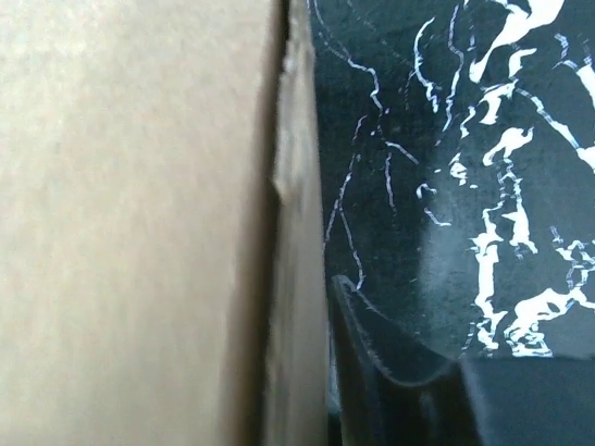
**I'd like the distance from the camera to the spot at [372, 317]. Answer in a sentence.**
The camera is separated from the spot at [372, 317] by 10.2 cm.

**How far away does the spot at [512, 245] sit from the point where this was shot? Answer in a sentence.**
The spot at [512, 245] appears at a camera distance of 19.1 cm.

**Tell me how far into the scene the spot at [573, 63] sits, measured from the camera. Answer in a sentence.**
From where the picture was taken, the spot at [573, 63] is about 17.8 cm away.

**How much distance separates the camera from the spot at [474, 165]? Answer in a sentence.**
The distance between the lens and the spot at [474, 165] is 19.0 cm.

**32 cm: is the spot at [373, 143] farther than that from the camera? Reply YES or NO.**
NO

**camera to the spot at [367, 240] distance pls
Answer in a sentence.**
By my estimate, the spot at [367, 240] is 20.2 cm from the camera.

